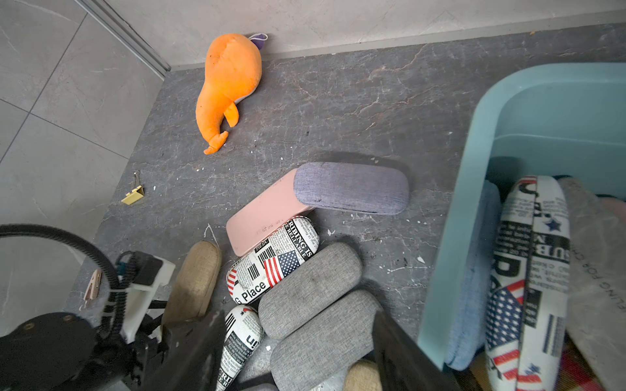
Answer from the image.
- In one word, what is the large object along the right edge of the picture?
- Bin
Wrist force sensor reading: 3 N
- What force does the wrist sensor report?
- 3 N
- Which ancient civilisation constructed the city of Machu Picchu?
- The Inca civilisation
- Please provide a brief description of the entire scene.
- Several elongated cases in grey, pink, brown and flag-print designs lie on a dark, veined surface, with an orange plush toy near the wall. A light blue-green bin on the right holds further cases and some clear plastic. Dark parts of the gripper and a cable are visible along the lower left and bottom edges.
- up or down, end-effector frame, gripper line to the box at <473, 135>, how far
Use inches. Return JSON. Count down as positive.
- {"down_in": -2.2}
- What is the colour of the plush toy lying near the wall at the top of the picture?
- Orange
